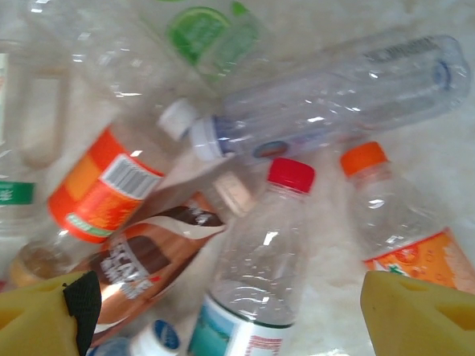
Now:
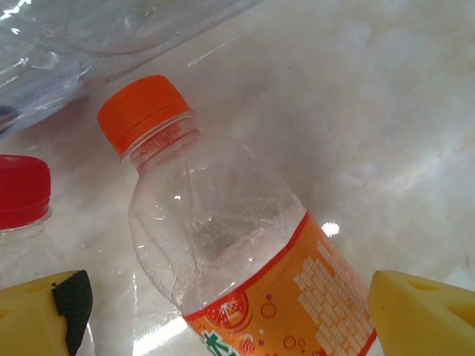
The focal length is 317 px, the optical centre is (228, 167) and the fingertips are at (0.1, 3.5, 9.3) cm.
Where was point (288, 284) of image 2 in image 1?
[440, 249]
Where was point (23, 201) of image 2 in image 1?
[302, 183]
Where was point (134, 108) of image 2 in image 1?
[362, 156]
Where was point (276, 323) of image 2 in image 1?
[432, 265]
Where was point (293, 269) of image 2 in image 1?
[443, 243]
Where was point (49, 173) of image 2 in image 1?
[314, 173]
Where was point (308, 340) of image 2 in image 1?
[448, 279]
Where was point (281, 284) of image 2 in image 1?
[436, 248]
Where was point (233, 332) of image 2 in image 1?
[408, 265]
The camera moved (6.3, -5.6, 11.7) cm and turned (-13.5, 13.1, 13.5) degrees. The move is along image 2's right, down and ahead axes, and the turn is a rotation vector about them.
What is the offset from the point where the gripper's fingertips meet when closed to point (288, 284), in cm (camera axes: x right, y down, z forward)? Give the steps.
Match in image 1: (440, 249)
Lens distortion: small
With the camera's turn undone = (440, 249) rotated by (13.5, -13.1, -13.5) degrees = (349, 131)
Disparity in y = 131 - 284 = -153 px
Pixels from centre = 131 - 167 = -36 px
Depth = (focal length * move down - pixels from centre * move ahead) / disparity = (317 * (-5.6) - (-36) * 11.7) / (-153) = (-1775.2 - (-421.2)) / (-153) = -1354 / (-153) = 8.8 cm
Right of the camera = (x - centre x) * depth / focal length = (288 - 228) * 8.8 / 317 = 1.7 cm
Down from the camera = (y - centre y) * depth / focal length = (284 - 167) * 8.8 / 317 = 3.2 cm
Offset = (right, down, depth) - fingertips = (1.7, 3.2, 8.8) - (0.1, 3.5, 9.3) = (1.6, -0.3, -0.5) cm
If I closed now, would that point be between the fingertips? yes
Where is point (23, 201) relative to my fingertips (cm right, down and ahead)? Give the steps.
Match in image 1: (302, 183)
Lens distortion: small
With the camera's turn undone = (302, 183) rotated by (13.5, -13.1, -13.5) degrees = (222, 99)
Disparity in x = 222 - 23 = 199 px
Pixels from centre = 222 - 228 = -6 px
Depth = (focal length * move right - pixels from centre * move ahead) / disparity = (317 * 6.3 - (-6) * 11.7) / 199 = (1997.1 - (-70.2)) / 199 = 2067.3 / 199 = 10.4 cm
Right of the camera = (x - centre x) * depth / focal length = (23 - 228) * 10.4 / 317 = -6.7 cm
Down from the camera = (y - centre y) * depth / focal length = (201 - 167) * 10.4 / 317 = 1.1 cm
Offset = (right, down, depth) - fingertips = (-6.7, 1.1, 10.4) - (0.1, 3.5, 9.3) = (-6.8, -2.4, 1.1) cm
If I closed now, would that point be between the fingertips? no
